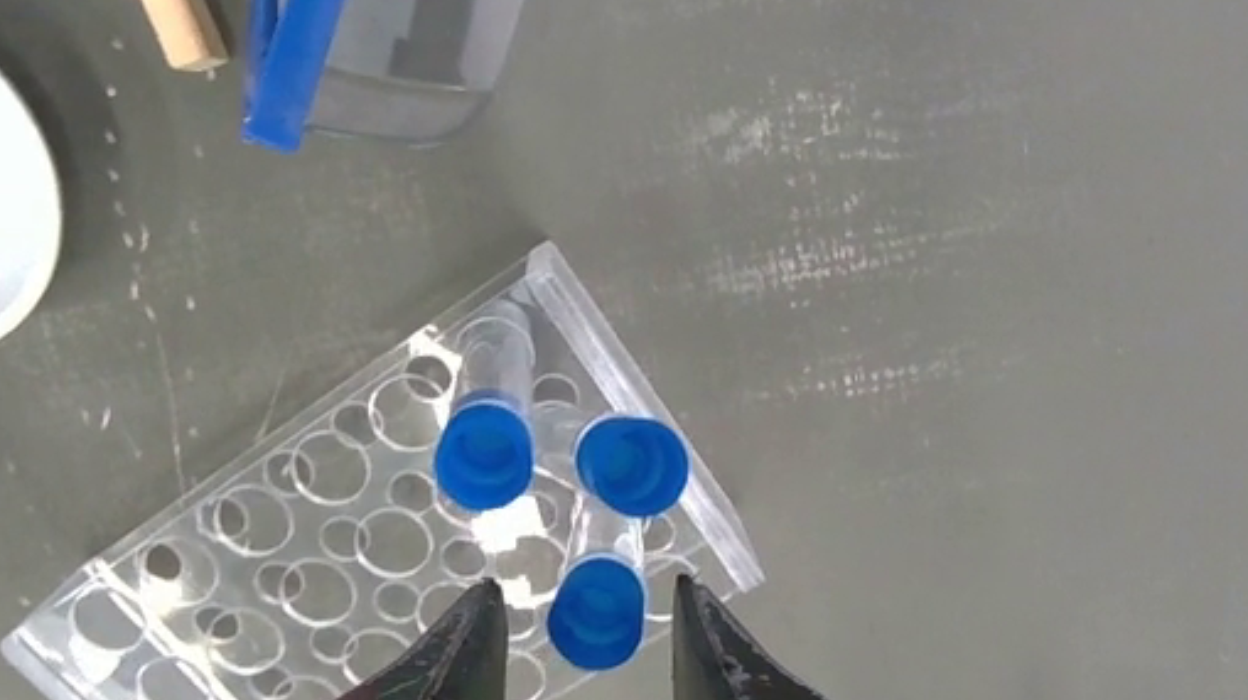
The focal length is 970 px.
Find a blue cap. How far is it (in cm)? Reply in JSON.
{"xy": [632, 462], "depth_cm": 12.4}
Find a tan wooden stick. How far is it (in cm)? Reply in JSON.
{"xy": [180, 15], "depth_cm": 17.0}
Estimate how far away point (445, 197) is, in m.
0.20
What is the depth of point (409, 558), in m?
0.22
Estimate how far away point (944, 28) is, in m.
0.19
